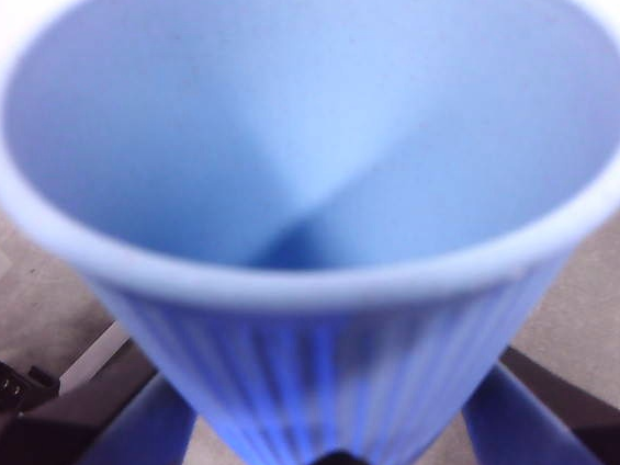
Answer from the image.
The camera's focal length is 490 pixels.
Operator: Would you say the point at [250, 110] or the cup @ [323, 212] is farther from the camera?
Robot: The cup @ [323, 212].
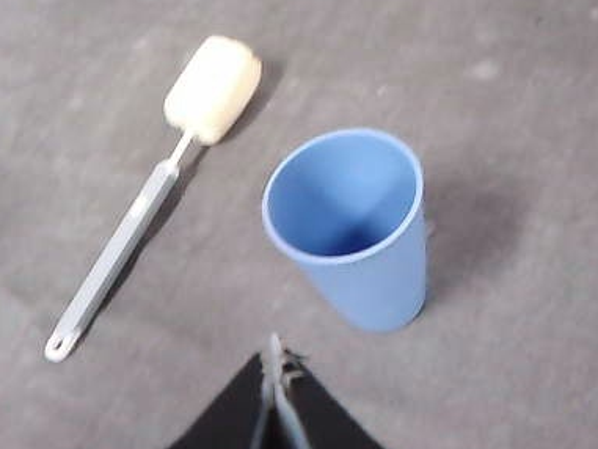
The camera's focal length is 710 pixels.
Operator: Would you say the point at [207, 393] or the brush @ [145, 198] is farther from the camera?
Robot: The brush @ [145, 198].
